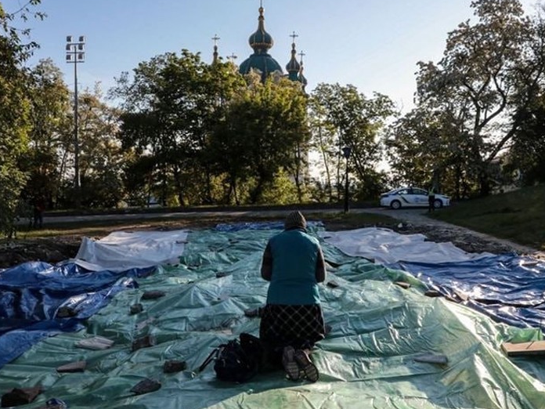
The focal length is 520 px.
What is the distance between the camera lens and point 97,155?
36.0 metres

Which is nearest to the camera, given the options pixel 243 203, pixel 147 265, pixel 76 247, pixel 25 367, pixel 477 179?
pixel 25 367

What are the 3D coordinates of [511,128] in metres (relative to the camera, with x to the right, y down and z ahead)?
(12.79, -4.08, 27.14)

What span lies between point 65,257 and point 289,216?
8.81m

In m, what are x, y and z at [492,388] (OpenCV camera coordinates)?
(1.66, 1.39, 3.87)

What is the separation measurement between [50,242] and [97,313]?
7133 millimetres

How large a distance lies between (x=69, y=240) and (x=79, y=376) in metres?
10.0

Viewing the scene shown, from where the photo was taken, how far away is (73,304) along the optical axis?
715 centimetres

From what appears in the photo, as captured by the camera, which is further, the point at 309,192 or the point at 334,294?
the point at 309,192

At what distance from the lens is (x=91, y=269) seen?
34.0ft

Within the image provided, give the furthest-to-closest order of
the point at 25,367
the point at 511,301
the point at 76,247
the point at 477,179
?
the point at 477,179 → the point at 76,247 → the point at 511,301 → the point at 25,367

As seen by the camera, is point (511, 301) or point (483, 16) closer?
point (511, 301)

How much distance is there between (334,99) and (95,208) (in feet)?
58.2

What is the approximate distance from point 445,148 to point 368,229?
13872mm

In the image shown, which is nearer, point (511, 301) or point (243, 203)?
point (511, 301)

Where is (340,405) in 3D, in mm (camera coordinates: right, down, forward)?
(495, 1465, 3782)

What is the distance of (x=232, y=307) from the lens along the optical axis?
6.74 metres

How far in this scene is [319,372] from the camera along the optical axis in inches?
174

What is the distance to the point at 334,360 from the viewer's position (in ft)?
15.4

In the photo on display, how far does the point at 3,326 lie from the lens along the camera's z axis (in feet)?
21.5

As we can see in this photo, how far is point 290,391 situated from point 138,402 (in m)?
1.14

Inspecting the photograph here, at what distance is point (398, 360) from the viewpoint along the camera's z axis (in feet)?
15.4

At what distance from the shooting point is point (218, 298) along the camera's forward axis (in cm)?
720
